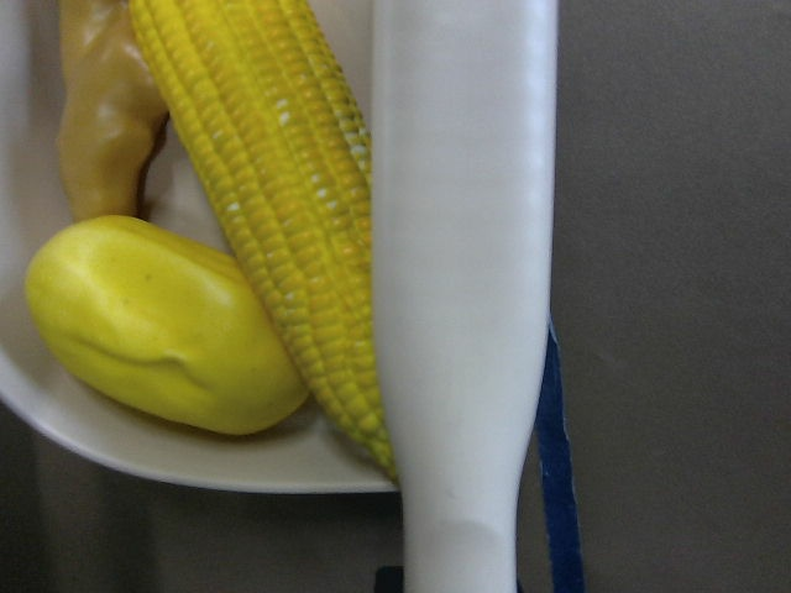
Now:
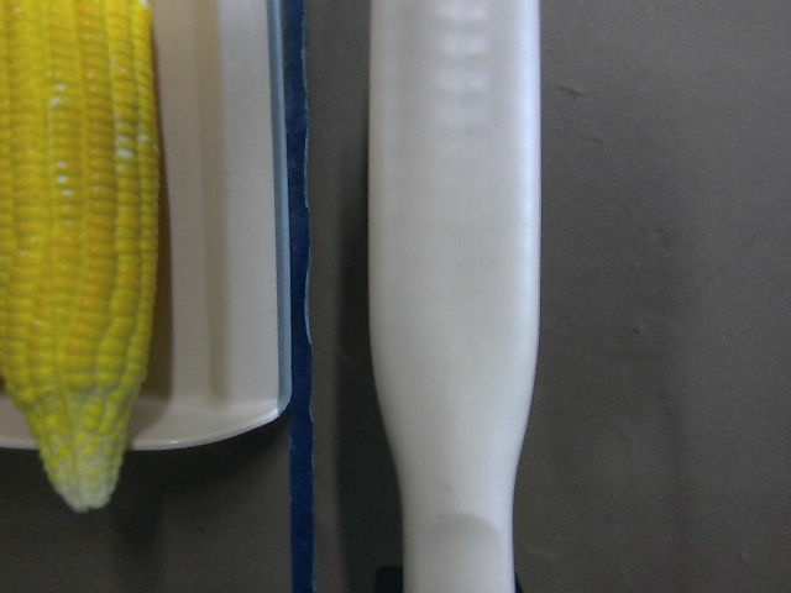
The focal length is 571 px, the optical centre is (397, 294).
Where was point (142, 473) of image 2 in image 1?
[368, 514]
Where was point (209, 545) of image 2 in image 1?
out of view
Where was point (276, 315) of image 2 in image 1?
hidden
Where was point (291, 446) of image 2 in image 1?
[550, 480]
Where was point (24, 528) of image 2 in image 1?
[244, 575]
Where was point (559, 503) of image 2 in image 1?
out of view
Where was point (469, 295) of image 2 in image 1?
moved
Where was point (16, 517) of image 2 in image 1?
[235, 563]
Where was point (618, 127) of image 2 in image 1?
out of view
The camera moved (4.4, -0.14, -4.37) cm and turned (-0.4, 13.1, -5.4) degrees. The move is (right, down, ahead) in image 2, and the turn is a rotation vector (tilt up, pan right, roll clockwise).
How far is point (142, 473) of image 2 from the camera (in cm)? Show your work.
Same point in image 1: (368, 514)
Lens distortion: small
Without the rotation = (368, 514) rotated by (0.4, -13.1, 5.4) degrees = (212, 509)
Disparity in x = 212 - 142 = 70 px
Pixels from centre = 212 - 397 = -185 px
Depth = (focal length * move right - pixels from centre * move ahead) / disparity = (571 * 4.4 - (-185) * (-4.37)) / 70 = (2512.4 - 808.45) / 70 = 1703.95 / 70 = 24.3 cm
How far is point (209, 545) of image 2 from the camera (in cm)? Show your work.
Same point in image 1: out of view, so can't triangulate
Depth: about 23.9 cm
